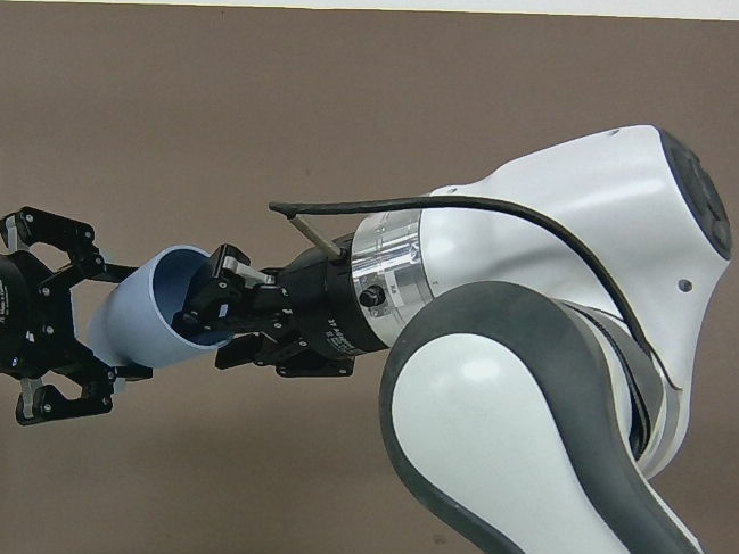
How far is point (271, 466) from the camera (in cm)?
84.3
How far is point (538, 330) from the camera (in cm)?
29.5
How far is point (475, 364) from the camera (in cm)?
29.6
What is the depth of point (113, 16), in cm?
88.3
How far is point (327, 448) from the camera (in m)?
0.85
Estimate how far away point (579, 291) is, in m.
0.37
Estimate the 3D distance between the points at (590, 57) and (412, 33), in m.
0.20
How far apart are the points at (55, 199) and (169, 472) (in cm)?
33.3
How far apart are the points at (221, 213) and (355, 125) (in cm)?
18.2
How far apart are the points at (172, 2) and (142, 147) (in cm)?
17.0
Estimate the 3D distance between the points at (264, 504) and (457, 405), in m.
0.57
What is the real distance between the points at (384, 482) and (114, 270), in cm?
41.4
